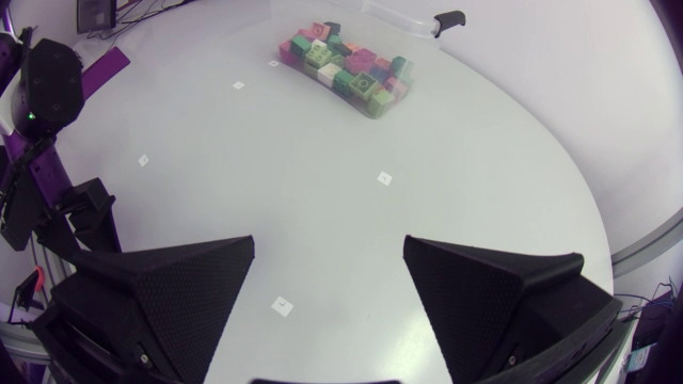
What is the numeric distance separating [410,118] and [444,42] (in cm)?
34.9

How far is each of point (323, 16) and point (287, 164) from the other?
0.662 feet

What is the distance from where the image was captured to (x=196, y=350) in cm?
5.1

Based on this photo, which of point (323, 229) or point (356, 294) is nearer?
point (356, 294)

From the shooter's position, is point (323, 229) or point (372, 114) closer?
point (323, 229)

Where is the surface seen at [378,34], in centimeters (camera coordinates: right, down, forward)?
(5.2, -16.4, 23.5)

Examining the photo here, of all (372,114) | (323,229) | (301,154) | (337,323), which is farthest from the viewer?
(372,114)

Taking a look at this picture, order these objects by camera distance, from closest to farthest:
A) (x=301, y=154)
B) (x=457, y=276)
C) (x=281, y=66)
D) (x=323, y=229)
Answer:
(x=457, y=276)
(x=323, y=229)
(x=301, y=154)
(x=281, y=66)

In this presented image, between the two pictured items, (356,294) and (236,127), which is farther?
(236,127)

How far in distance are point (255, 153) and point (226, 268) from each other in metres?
0.24

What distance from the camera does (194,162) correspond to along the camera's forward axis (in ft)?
0.94

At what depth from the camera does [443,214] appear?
0.29m

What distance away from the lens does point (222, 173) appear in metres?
0.28

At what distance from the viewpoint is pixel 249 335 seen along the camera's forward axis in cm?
19.8

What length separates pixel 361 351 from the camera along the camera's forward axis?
20.2cm

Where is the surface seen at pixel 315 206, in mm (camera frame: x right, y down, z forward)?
(-19, 31, 278)

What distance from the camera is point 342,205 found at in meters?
0.28

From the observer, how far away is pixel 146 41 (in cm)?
46.1

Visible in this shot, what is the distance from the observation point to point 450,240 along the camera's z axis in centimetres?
27.3

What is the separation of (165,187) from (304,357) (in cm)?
26.4

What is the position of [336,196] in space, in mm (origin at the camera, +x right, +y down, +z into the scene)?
(6, 20, 287)

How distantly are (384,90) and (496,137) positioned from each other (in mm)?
263

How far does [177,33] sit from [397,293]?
0.76 metres
